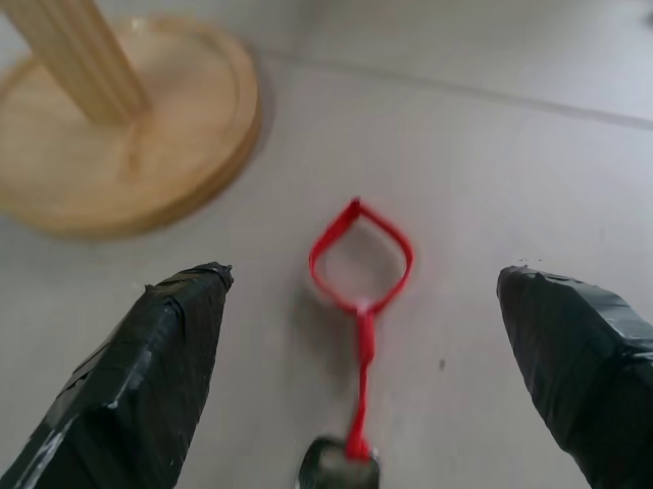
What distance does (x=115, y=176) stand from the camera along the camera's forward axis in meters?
0.164

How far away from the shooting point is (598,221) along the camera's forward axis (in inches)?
6.30

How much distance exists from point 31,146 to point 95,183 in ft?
0.135

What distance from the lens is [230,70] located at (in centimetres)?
19.4

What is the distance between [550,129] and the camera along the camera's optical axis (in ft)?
0.605

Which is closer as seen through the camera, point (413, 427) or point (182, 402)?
point (182, 402)

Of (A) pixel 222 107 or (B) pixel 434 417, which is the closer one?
(B) pixel 434 417

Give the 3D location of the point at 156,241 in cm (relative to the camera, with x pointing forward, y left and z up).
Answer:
(16.2, 6.6, 0.1)

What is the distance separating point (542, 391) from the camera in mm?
79

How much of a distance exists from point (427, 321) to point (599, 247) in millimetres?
77

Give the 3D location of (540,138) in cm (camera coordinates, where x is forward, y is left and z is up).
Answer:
(18.2, -10.0, 4.9)

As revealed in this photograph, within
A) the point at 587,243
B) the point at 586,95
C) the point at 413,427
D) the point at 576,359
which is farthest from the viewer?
the point at 586,95

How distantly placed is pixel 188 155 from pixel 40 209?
65 mm

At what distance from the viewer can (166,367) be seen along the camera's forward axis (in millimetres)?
65

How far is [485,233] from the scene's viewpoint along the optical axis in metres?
0.156

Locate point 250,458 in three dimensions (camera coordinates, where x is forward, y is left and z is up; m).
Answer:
(0.119, 0.021, -0.064)

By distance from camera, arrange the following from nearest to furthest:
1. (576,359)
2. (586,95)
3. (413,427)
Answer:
1. (576,359)
2. (413,427)
3. (586,95)

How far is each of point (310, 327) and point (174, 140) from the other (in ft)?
0.328

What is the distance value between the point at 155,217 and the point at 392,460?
0.125 meters

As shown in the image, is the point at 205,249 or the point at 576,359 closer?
the point at 576,359

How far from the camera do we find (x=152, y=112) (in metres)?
0.180

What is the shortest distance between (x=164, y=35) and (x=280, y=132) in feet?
0.284

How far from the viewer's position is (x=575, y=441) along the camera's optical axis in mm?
69
